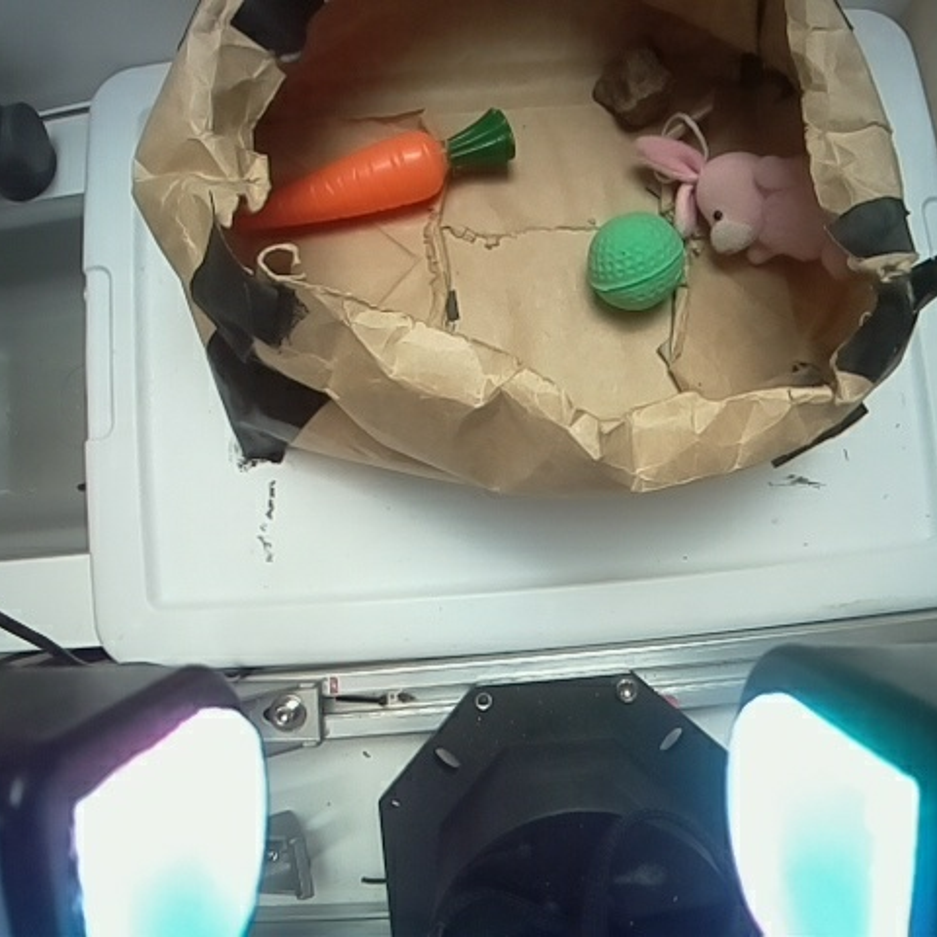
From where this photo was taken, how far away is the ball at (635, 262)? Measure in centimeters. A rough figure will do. Roughly 27 cm.
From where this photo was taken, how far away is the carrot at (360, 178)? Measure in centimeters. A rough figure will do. Roughly 28 cm.
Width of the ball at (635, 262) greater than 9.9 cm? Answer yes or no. no
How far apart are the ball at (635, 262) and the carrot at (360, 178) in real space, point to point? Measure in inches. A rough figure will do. Around 5 in, point to point.
